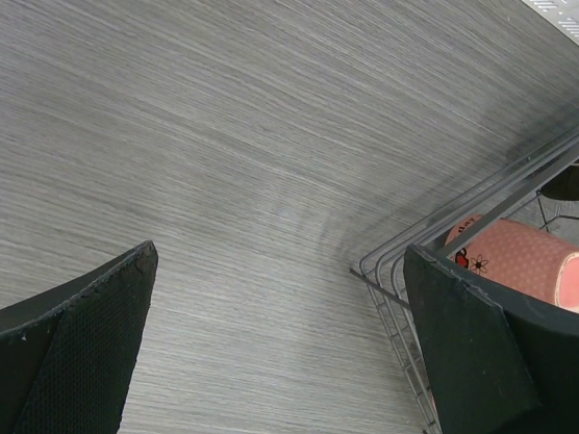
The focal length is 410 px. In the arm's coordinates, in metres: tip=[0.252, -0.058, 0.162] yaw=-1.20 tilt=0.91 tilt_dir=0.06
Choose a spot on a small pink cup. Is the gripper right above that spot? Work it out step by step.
Small pink cup: pixel (523, 257)
Where the gripper would land: (209, 222)
Offset right in the picture ≈ 0.191 m
Offset up in the picture ≈ -0.023 m
Picture right, in the arm's axes = (cos(yaw), sin(yaw)) = (cos(-1.20), sin(-1.20)) = (0.362, -0.932)
Picture up, in the arm's axes = (-sin(yaw), cos(yaw)) = (0.932, 0.362)
Move = offset right · picture right + offset up · picture up = 0.191 · (0.362, -0.932) + (-0.023) · (0.932, 0.362) = (0.048, -0.186) m
Target = tip + move = (0.252, -0.058) + (0.048, -0.186) = (0.300, -0.244) m
Distance to move = √(0.048² + (-0.186)²) = 0.192 m
Lined up (within 0.02 m)? 0.192 ≥ 0.02, so no
